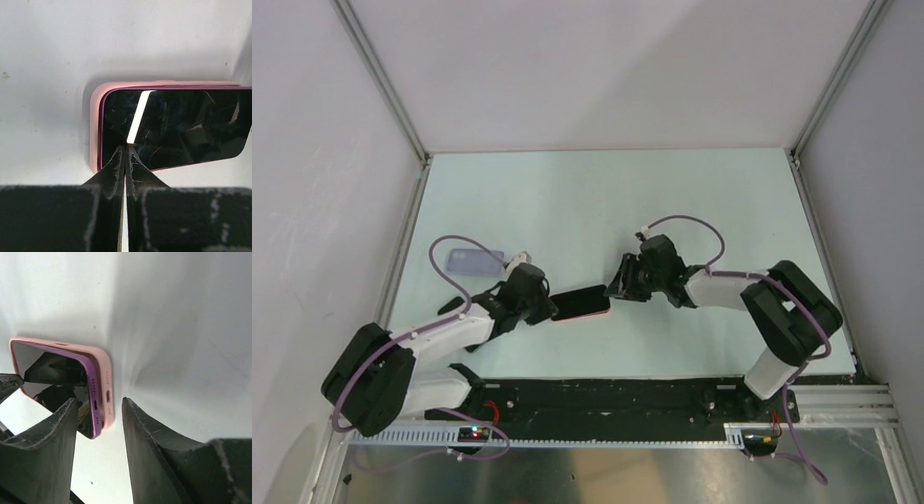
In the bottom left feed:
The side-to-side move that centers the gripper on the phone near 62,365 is 0.032 metres left.
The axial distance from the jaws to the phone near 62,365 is 0.042 metres.
